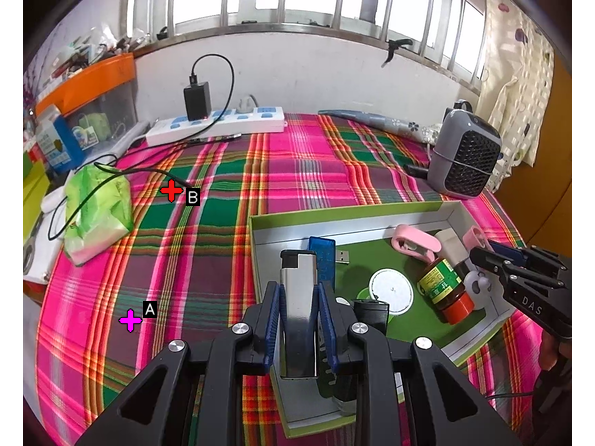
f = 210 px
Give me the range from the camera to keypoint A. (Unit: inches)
Roughly 4.8 inches.
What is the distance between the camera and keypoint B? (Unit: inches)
Roughly 8.5 inches.
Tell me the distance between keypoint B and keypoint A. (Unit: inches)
Roughly 6.1 inches.
